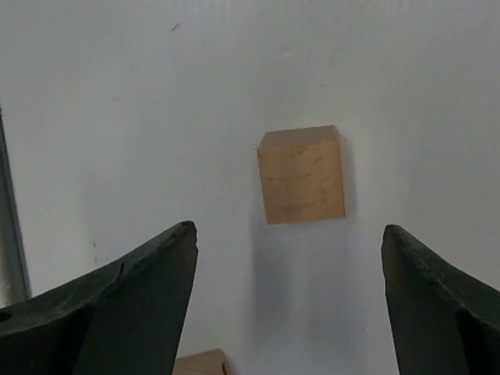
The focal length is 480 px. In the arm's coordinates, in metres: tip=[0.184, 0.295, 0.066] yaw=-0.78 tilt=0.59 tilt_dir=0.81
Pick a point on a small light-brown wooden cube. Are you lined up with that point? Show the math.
Small light-brown wooden cube: pixel (301, 174)
Spot straight below the gripper: (292, 203)
Gap right in the picture ~ 0.003 m
Gap up in the picture ~ 0.011 m
Picture right, in the arm's axes = (cos(yaw), sin(yaw)) = (cos(-0.78), sin(-0.78)) = (0.711, -0.703)
Picture up, in the arm's axes = (-sin(yaw), cos(yaw)) = (0.703, 0.711)
Move = gap right * picture right + gap up * picture up = 0.003 * (0.711, -0.703) + 0.011 * (0.703, 0.711) = (0.010, 0.006) m
New position = tip + move = (0.184, 0.295) + (0.010, 0.006) = (0.194, 0.301) m
Distance to move = sqrt(0.010**2 + 0.006**2) = 0.012 m
Lined up (within 0.02 m)? 0.012 < 0.02, so yes
